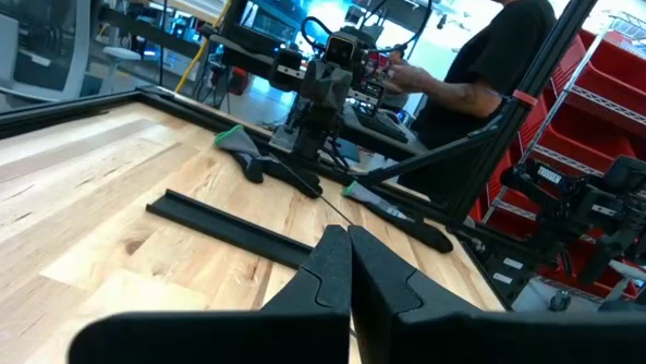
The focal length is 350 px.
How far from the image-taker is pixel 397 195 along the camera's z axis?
2.660ft

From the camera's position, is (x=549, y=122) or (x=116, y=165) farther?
(x=549, y=122)

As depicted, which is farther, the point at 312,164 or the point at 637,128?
the point at 637,128

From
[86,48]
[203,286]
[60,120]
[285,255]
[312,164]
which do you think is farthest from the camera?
[86,48]

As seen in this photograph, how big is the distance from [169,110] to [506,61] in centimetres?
85.4

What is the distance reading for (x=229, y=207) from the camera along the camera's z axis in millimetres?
473

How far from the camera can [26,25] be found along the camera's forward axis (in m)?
1.300

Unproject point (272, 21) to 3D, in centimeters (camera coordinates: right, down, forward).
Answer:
(-17.1, -54.7, 119.6)

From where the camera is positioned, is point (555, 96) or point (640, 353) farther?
point (555, 96)

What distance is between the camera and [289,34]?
1.257m

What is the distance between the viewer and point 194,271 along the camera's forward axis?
1.108 ft

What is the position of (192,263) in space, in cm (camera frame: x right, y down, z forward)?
(-12.9, 8.0, 34.6)

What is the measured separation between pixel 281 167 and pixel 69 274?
39.1 cm

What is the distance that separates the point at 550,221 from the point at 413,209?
13.49 inches

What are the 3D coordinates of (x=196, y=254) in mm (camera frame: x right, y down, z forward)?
(-130, 75, 360)

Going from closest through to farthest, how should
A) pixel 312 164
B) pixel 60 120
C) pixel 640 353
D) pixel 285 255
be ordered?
pixel 640 353, pixel 285 255, pixel 60 120, pixel 312 164

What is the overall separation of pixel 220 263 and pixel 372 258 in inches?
12.40

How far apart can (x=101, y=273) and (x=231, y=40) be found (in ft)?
3.071

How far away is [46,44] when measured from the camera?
1.337m

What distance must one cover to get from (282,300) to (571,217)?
931 mm

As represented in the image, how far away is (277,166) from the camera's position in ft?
2.073

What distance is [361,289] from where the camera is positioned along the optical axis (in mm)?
82

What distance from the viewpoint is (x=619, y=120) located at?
222.6cm
